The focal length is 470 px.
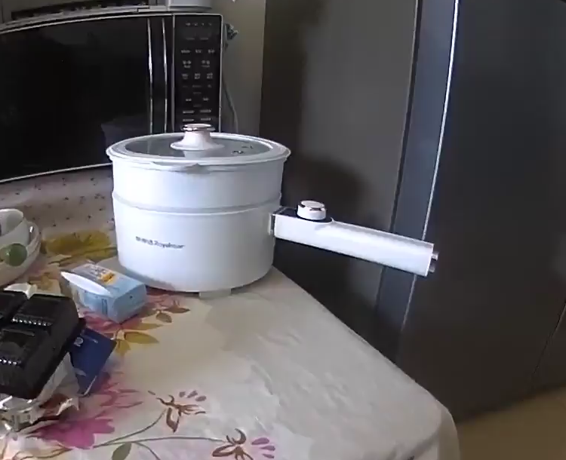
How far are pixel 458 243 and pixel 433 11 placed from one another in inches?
11.83

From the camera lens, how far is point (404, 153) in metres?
0.59

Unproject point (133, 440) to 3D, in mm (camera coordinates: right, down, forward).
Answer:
(-121, 164, 331)

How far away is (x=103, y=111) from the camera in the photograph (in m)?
0.67

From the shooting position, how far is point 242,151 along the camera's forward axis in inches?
22.74

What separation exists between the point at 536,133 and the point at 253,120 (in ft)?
2.12

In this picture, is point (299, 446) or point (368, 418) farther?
point (368, 418)

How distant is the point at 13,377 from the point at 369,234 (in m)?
0.41

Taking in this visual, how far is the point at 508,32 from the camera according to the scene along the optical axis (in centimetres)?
50.1

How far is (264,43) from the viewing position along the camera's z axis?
99.0cm

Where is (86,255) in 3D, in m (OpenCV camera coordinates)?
(-0.296, 0.027, 0.664)

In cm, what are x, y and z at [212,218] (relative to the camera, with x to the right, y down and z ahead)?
(-7.9, -1.4, 52.8)

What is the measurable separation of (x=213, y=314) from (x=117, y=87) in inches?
15.24

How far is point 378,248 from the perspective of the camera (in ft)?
1.77

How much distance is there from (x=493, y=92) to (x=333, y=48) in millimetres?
293

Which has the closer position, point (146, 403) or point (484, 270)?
point (146, 403)

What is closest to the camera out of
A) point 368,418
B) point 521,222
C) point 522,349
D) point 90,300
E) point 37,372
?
point 37,372

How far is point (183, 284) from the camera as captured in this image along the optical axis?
1.816 ft

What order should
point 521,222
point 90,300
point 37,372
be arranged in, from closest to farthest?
point 37,372
point 90,300
point 521,222

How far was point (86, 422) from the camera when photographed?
0.34 metres

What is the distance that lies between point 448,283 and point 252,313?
27.3 cm

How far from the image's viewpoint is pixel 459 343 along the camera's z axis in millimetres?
667

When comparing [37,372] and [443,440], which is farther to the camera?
[443,440]
